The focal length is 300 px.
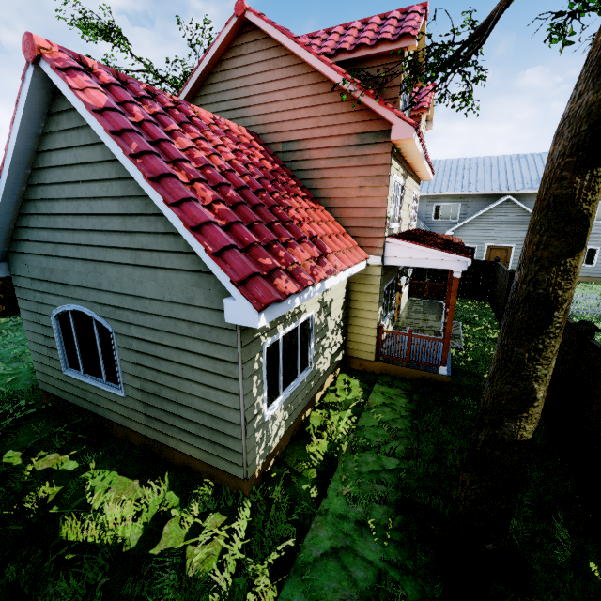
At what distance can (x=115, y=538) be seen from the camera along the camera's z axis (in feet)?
13.9

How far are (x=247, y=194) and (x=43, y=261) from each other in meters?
4.22

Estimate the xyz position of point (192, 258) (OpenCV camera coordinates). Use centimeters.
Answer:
(-149, -57, 413)

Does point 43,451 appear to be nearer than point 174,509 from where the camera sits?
No

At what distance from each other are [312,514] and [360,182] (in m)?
7.13

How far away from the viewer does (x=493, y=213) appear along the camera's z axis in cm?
2059

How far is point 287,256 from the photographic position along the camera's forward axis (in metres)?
4.63

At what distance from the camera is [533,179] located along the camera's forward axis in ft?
72.6

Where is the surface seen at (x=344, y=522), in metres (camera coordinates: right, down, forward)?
(0.64, 3.27, 4.43)

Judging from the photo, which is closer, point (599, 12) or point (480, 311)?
point (599, 12)

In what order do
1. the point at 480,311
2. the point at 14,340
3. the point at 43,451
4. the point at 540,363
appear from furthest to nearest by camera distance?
1. the point at 480,311
2. the point at 14,340
3. the point at 43,451
4. the point at 540,363

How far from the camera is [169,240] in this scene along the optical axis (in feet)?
13.9

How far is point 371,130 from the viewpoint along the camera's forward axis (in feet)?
23.9

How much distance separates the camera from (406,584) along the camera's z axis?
3697 mm

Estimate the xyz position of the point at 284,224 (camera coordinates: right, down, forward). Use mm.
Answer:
(-307, -1413, 5617)

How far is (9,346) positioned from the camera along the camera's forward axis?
1038cm

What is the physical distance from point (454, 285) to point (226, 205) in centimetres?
575

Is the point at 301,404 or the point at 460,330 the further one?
the point at 460,330

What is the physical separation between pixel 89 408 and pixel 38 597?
341 cm

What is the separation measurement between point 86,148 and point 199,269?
266cm

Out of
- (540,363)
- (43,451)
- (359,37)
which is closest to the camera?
(540,363)

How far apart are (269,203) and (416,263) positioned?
13.5ft

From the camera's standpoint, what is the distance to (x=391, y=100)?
7.37 metres
